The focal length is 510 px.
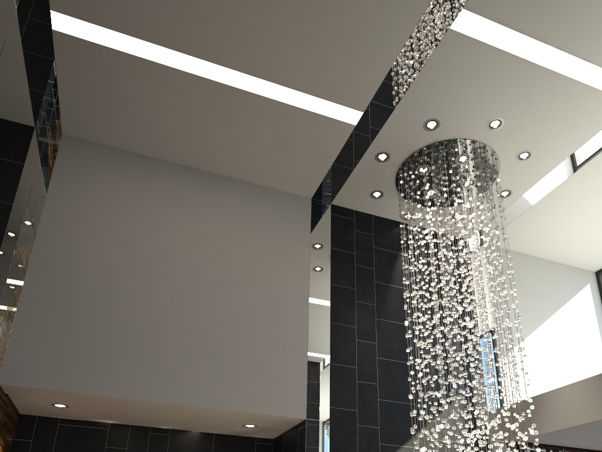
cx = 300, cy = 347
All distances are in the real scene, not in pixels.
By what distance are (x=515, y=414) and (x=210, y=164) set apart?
4.69 m

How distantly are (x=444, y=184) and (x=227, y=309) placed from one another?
3.12 metres

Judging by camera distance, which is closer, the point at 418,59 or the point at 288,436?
the point at 418,59

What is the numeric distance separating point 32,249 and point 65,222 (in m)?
0.49

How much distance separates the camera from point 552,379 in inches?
296

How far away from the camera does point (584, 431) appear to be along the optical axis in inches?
241

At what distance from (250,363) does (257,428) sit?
1.02 meters

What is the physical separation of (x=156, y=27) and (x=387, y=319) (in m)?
4.19

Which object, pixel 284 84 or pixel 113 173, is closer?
pixel 284 84

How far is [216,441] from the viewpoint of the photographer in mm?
6778

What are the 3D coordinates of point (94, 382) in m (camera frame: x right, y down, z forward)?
(-2.13, 0.36, 5.25)

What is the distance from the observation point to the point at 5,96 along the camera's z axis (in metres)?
5.60

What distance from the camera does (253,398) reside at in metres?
5.79

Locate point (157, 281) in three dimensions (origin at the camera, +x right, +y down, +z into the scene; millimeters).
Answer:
(-1665, -774, 5872)

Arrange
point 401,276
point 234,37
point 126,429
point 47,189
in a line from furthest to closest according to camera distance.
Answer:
point 401,276 > point 126,429 > point 47,189 > point 234,37

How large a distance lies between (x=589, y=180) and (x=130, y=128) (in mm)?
5819

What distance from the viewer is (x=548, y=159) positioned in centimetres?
626

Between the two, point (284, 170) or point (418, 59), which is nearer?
point (418, 59)

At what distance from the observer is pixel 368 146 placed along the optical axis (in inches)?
242

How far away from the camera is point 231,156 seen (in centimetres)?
636

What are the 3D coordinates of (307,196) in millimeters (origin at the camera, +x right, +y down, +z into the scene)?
(86, -2099, 7053)

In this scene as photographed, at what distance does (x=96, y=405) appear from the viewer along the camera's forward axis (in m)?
5.62

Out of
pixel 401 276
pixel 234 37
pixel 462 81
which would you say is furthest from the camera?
pixel 401 276
